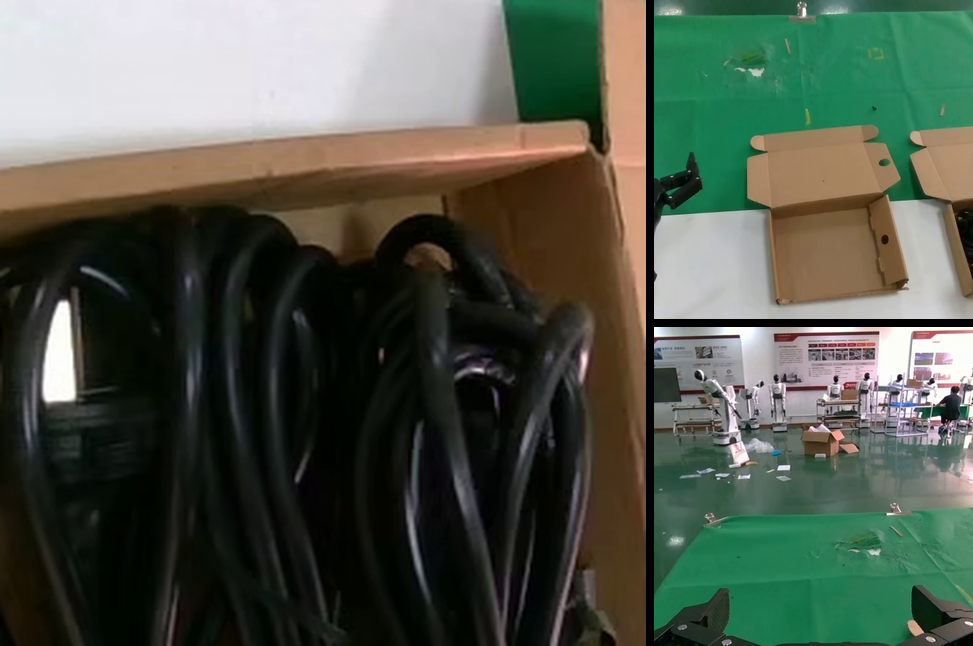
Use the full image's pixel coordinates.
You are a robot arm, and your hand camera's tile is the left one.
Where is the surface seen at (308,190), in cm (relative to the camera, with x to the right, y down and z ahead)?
(-0.3, -2.8, 21.2)

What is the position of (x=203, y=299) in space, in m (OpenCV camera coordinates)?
(-0.021, -0.004, 0.180)

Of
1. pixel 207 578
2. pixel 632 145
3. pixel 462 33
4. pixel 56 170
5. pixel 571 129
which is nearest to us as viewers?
pixel 56 170

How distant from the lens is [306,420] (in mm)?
191

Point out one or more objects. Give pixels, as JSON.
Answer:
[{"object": "black cords", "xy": [291, 482]}]

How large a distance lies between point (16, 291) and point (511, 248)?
12.7 centimetres

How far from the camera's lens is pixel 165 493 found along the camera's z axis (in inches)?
7.11

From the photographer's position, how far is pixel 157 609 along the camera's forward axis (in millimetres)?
187

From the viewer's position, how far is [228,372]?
0.180m

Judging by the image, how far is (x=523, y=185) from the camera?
0.816ft

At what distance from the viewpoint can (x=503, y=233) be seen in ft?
0.844

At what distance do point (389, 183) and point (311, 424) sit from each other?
6.6cm

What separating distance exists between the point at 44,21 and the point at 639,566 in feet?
0.614

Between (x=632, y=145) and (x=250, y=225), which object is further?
(x=632, y=145)

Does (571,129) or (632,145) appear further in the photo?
(632,145)

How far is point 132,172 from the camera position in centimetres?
17.5

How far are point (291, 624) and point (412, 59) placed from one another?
160 millimetres

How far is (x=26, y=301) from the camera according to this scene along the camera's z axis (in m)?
0.179
